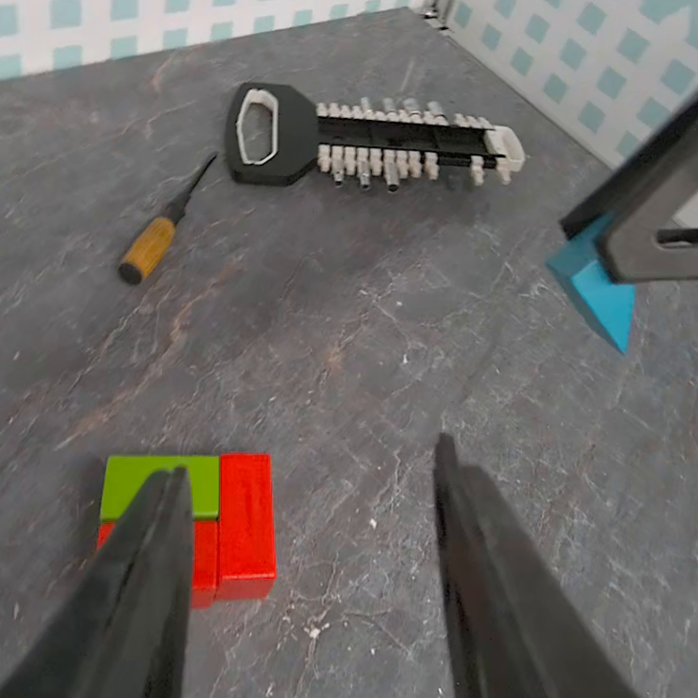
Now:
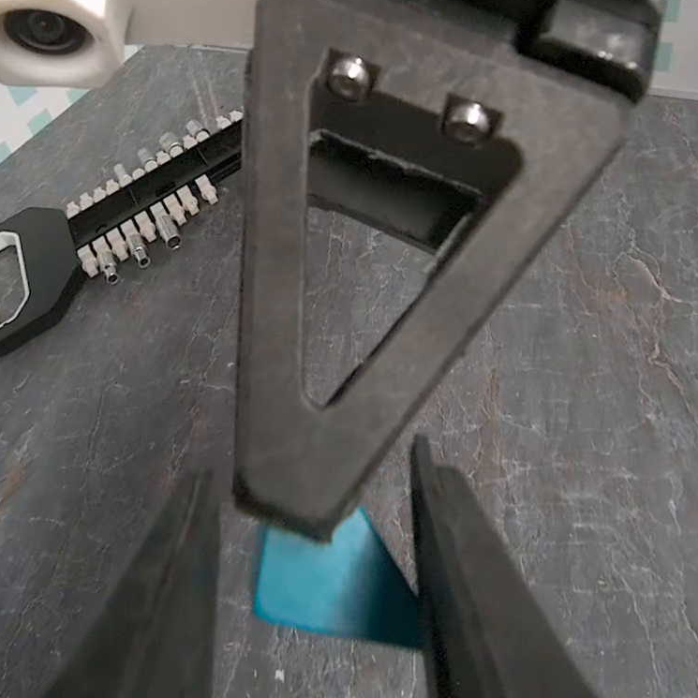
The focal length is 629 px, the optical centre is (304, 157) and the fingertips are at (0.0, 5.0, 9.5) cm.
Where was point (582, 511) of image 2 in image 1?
[619, 579]
